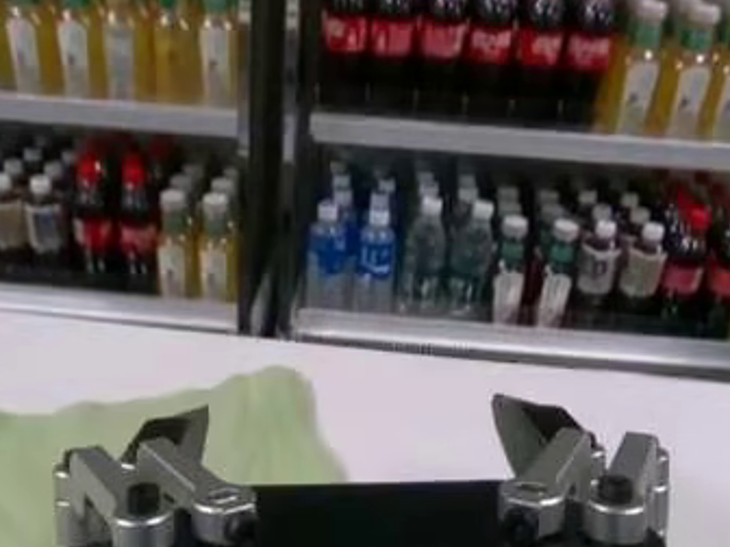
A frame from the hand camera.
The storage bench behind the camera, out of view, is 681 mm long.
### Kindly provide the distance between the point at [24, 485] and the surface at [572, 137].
92.5 centimetres

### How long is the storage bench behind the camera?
681 mm

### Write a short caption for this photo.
Robot gripper facing shelves of bottled drinks

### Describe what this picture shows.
A gripper with two metal jaws is over a white surface with a light green cloth on it, in front of shelves stocked with bottled drinks.

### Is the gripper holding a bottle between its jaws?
No, it's empty.

